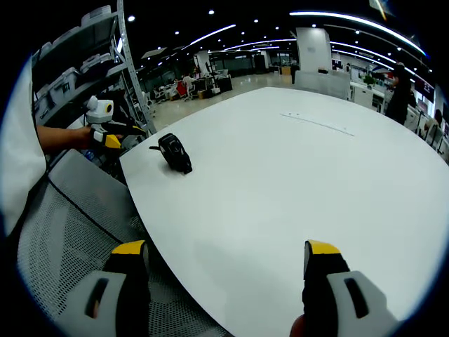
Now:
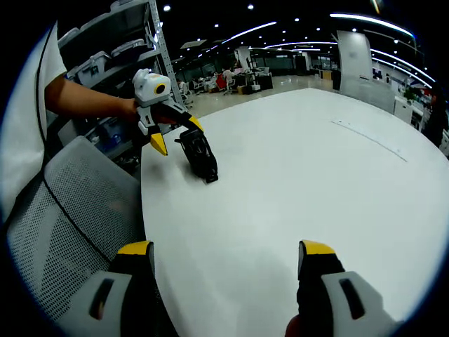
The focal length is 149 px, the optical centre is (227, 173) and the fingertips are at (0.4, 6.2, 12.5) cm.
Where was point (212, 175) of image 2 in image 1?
[188, 168]
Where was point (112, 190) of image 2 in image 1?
[106, 190]
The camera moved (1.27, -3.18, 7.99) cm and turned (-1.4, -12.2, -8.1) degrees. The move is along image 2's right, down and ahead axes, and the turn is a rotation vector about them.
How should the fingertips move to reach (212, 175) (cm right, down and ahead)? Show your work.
Same point in image 1: (188, 168)
Lens distortion: small
Corrected for the turn = (188, 168) rotated by (1.4, 12.2, 8.1) degrees = (222, 161)
Disparity in y = 161 - 175 = -14 px
Pixels from centre = 161 - 173 = -12 px
Depth = (focal length * move down - pixels from centre * move ahead) / disparity = (149 * (-3.18) - (-12) * 7.99) / (-14) = (-473.82 - (-95.88)) / (-14) = -377.94 / (-14) = 27.0 cm
Right of the camera = (x - centre x) * depth / focal length = (212 - 227) * 27.0 / 149 = -2.7 cm
Down from the camera = (y - centre y) * depth / focal length = (175 - 173) * 27.0 / 149 = 0.4 cm
From the fingertips = (right, down, depth) - fingertips = (-2.7, 0.4, 27.0) - (0.4, 6.2, 12.5) = (-3.1, -5.8, 14.5) cm
Is that point where the fingertips would close? no
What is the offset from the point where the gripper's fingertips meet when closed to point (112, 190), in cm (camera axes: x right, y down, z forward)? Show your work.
Same point in image 1: (106, 190)
Lens distortion: too large to triangulate
Depth by eye: about 22.7 cm
Right of the camera: about -22.6 cm
Down from the camera: about 3.4 cm
From the fingertips = (right, down, depth) - fingertips = (-22.6, 3.4, 22.7) - (0.4, 6.2, 12.5) = (-23.0, -2.8, 10.2) cm
Is that point where the fingertips would close? no
